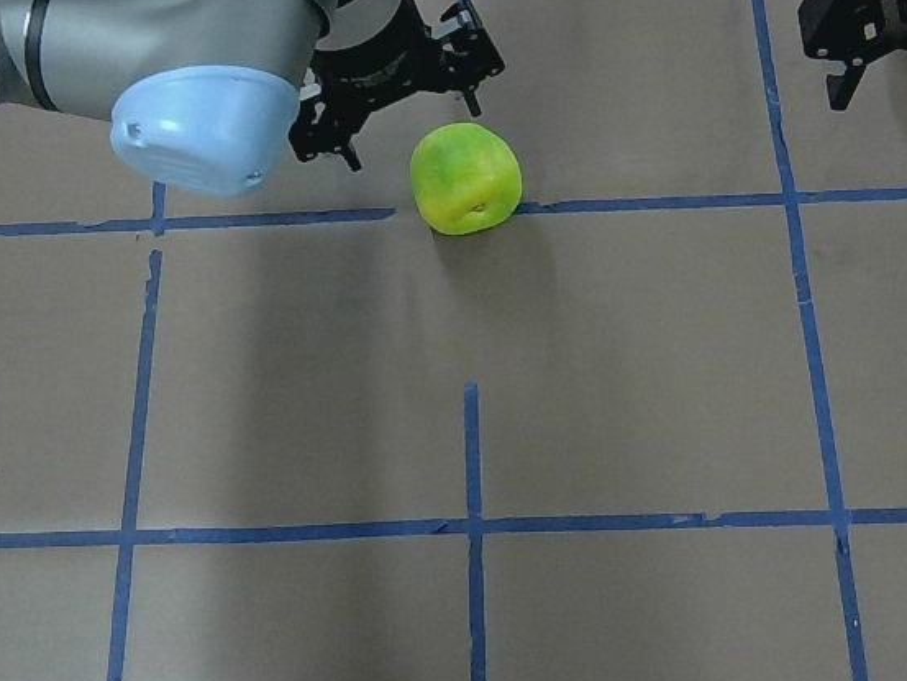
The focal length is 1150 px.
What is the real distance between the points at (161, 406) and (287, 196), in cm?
18.7
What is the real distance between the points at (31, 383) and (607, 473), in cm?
42.3
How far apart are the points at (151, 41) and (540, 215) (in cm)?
42.9
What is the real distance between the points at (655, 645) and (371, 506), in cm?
21.0
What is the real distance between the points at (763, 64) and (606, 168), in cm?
15.8
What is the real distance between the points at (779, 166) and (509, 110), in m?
0.215
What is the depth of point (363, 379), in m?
0.833
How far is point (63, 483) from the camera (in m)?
0.813
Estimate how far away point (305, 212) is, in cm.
89.3
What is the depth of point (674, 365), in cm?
82.8
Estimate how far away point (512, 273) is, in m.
0.863
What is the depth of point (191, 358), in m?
0.846
